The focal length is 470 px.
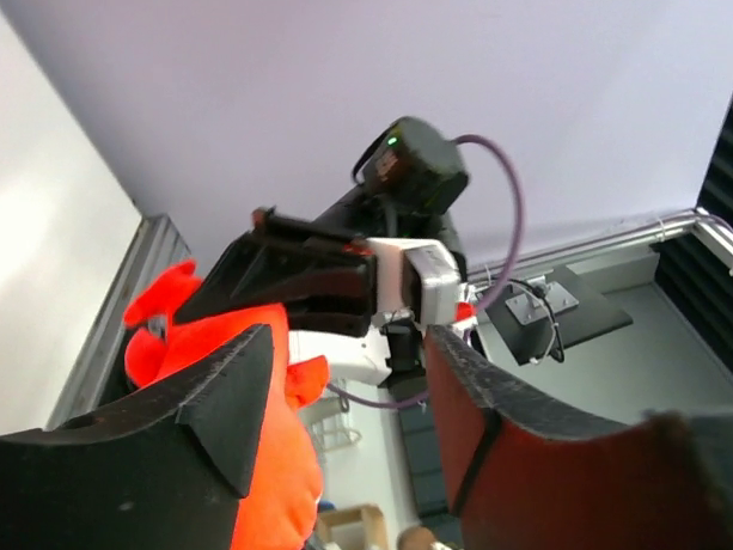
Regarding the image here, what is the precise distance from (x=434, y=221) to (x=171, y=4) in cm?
45.9

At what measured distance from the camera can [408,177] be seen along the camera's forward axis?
334 mm

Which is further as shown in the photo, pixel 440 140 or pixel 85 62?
pixel 85 62

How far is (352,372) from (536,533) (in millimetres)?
544

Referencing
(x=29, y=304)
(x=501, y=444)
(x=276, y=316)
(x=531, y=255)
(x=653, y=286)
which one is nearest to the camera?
(x=501, y=444)

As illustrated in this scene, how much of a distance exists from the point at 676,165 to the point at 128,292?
893 millimetres

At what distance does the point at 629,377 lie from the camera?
2.774 meters

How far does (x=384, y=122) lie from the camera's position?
0.697 metres

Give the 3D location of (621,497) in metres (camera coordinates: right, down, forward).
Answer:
(0.023, 0.020, 0.042)

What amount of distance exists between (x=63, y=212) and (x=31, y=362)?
0.188m

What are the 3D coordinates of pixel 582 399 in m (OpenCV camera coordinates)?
(1.267, 0.732, 2.714)

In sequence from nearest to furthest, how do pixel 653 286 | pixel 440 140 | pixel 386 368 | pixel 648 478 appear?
pixel 648 478 < pixel 440 140 < pixel 386 368 < pixel 653 286

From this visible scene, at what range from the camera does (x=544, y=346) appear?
0.806 metres

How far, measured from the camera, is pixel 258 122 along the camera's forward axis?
68.4 cm

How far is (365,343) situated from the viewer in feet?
1.998

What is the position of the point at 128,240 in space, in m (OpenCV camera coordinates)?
(-0.333, -0.048, 0.652)

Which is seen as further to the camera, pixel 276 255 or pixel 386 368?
pixel 386 368

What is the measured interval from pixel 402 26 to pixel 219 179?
0.353 metres

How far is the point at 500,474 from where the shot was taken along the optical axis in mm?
67

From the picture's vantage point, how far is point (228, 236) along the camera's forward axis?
0.815 meters

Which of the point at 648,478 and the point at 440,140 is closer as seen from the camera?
the point at 648,478

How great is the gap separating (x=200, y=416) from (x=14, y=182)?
0.527m

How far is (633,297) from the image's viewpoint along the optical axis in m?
3.231
